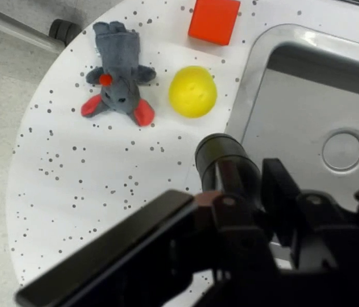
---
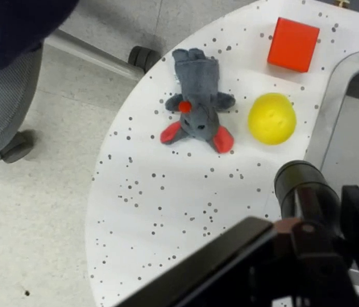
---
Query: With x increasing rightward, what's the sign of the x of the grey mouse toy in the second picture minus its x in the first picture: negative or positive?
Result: positive
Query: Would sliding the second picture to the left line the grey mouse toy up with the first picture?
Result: yes
